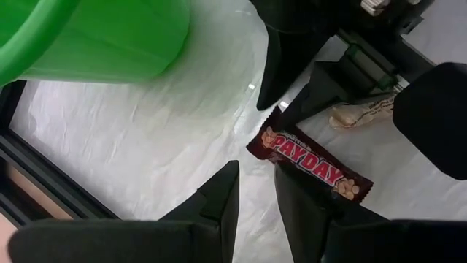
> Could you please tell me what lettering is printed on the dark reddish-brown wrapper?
The wrapper has the word "PAYDAY" printed on it in pale letters.
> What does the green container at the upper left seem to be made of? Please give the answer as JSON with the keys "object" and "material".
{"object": "green container", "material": "plastic"}
> Quick check: fingertips to the bar seen at [310, 164], along the approach axis, how far (cm)? Return JSON.
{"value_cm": 7.3}
> How far to the side of the end effector does the bar seen at [310, 164] lie (cm)? Return JSON. Positive means right.
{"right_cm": 4.9}
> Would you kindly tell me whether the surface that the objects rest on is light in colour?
Yes, the surface is light in colour.
